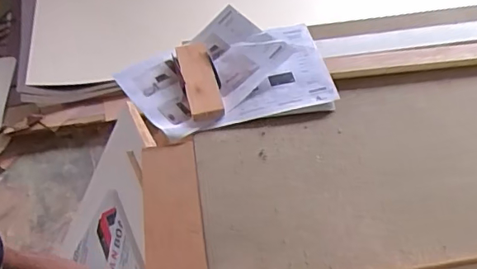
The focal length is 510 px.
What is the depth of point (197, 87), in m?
0.94
